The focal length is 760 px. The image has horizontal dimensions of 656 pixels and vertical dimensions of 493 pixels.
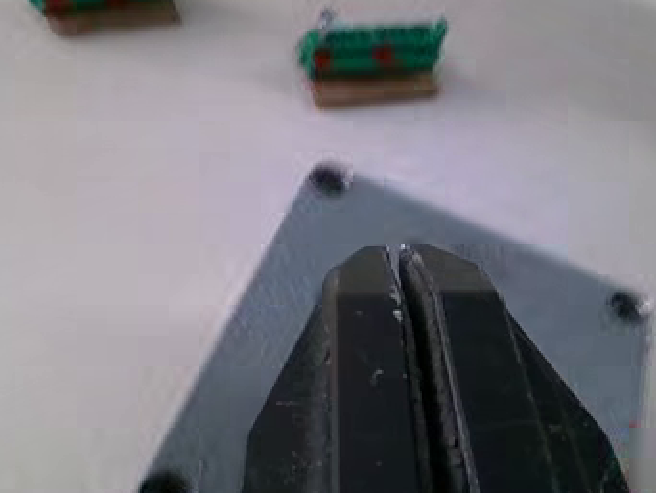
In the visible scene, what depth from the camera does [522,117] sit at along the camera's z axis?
0.832 ft

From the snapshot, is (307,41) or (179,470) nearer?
(179,470)

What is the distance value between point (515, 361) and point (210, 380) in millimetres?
66

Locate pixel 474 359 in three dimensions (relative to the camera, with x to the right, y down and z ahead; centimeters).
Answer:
(1.3, 1.0, 6.9)

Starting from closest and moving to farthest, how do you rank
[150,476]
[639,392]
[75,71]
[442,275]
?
[442,275] < [150,476] < [639,392] < [75,71]

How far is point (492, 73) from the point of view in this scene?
263 millimetres

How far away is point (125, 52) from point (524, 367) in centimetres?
19.7

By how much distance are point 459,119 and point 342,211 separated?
0.366 ft

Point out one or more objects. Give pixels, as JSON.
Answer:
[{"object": "lid", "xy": [286, 330]}]

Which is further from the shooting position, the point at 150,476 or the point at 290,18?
the point at 290,18

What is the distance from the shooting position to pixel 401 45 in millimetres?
238

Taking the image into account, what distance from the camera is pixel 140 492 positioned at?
0.360 ft

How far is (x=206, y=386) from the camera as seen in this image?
0.401 ft

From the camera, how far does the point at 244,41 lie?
248 mm

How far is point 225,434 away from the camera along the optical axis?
0.387ft

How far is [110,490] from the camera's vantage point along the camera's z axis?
0.526 ft

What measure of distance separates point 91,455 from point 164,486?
0.058 metres

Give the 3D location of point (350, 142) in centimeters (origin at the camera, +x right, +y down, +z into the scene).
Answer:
(0.7, -3.2, 23.1)
